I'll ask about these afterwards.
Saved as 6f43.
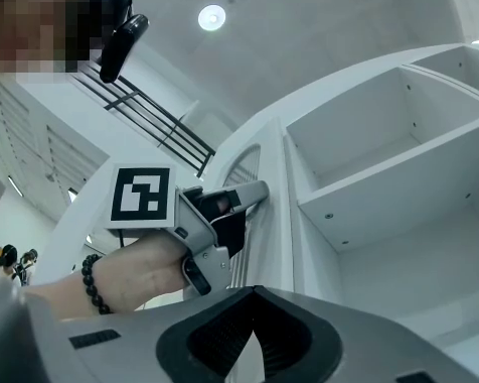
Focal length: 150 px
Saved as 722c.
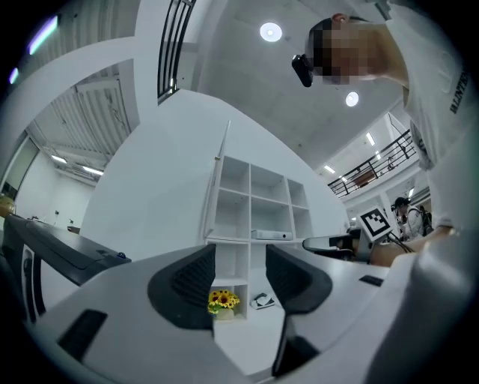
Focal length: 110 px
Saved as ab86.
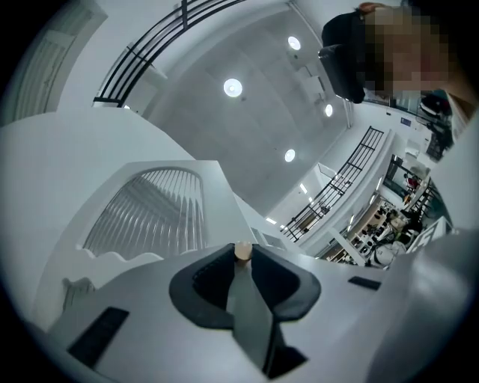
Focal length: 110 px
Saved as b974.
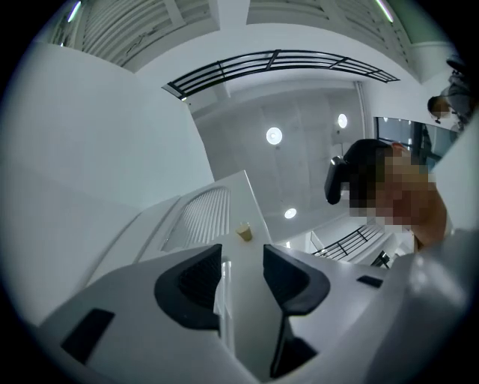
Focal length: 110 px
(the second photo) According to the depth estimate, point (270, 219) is 109.6 cm from the camera.
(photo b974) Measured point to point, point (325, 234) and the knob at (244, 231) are 641.3 cm apart.
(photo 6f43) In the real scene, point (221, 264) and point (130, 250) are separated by 9.4 cm, point to point.
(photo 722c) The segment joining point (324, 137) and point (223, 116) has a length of 544.5 cm.
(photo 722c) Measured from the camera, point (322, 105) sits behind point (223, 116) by 172.0 cm.
